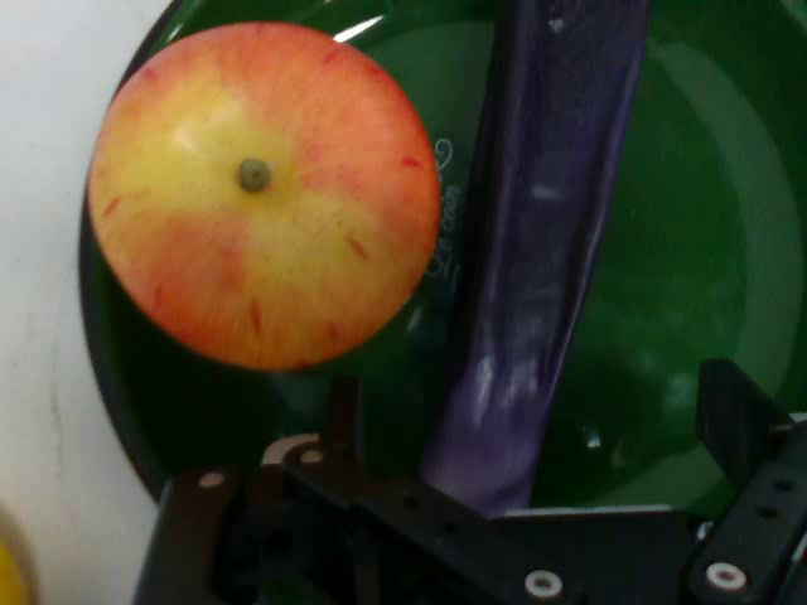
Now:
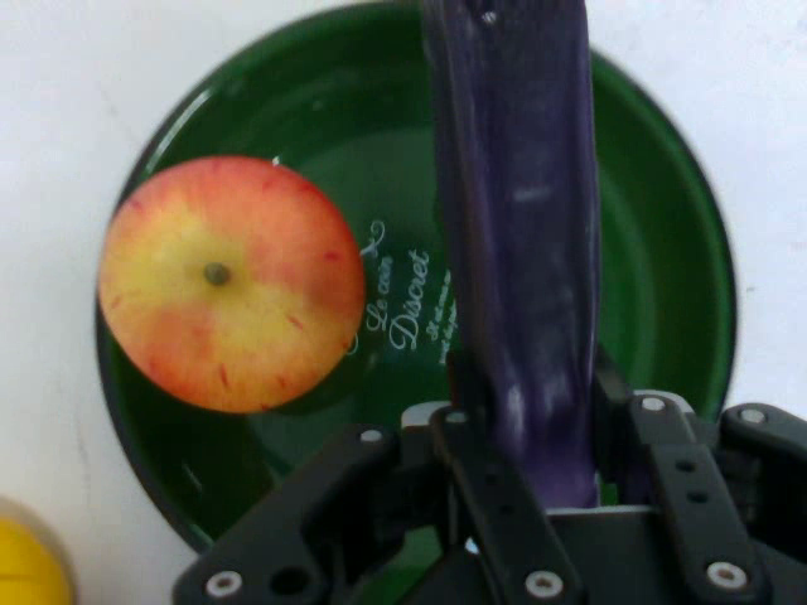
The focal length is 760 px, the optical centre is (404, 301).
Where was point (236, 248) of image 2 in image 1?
[283, 141]
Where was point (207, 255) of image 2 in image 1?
[243, 147]
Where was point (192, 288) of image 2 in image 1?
[220, 191]
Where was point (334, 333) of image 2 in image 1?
[407, 270]
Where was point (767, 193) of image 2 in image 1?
out of view
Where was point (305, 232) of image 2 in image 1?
[378, 127]
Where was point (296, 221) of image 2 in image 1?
[366, 111]
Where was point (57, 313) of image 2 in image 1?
[31, 236]
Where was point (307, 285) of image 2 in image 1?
[376, 199]
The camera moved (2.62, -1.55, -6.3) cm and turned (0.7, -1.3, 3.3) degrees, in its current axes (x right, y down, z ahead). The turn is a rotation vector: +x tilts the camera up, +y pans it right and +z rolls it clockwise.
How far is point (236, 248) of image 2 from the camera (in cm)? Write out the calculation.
Same point in image 1: (283, 141)
Lens distortion: small
Without the rotation = (283, 141) rotated by (-0.7, 1.3, -3.3) degrees = (292, 158)
Disparity in y = 158 - 248 = -90 px
Pixels from centre = 158 - 301 = -143 px
Depth = (focal length * move down - pixels from centre * move ahead) / disparity = (760 * (-1.55) - (-143) * (-6.3)) / (-90) = (-1178 - 900.9) / (-90) = -2078.9 / (-90) = 23.1 cm
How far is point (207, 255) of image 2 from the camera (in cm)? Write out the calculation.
Same point in image 1: (243, 147)
Lens distortion: small
Without the rotation = (243, 147) rotated by (-0.7, 1.3, -3.3) degrees = (253, 166)
Disparity in y = 166 - 255 = -89 px
Pixels from centre = 166 - 301 = -135 px
Depth = (focal length * move down - pixels from centre * move ahead) / disparity = (760 * (-1.55) - (-135) * (-6.3)) / (-89) = (-1178 - 850.5) / (-89) = -2028.5 / (-89) = 22.8 cm
